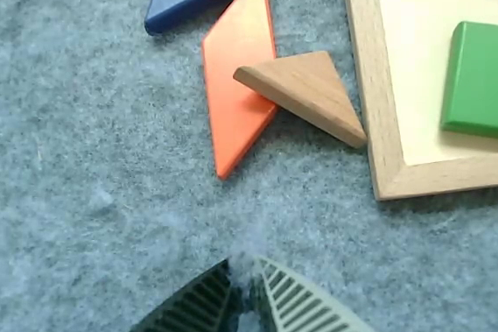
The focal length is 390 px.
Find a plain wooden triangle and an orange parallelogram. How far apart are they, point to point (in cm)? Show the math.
Plain wooden triangle: pixel (302, 88), depth ≈ 12.1 cm
Orange parallelogram: pixel (238, 87), depth ≈ 13.0 cm
Gap in the image plane ≈ 2.1 cm
Depth gap = 13.0 - 12.1 = 0.9 cm
Straight-line distance = sqrt(gap in the image plane^2 + depth gap^2) = sqrt(2.1^2 + 0.9^2) = 2.3 cm
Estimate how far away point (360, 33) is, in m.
0.129
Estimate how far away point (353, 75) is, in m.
0.137
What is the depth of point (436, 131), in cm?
12.9
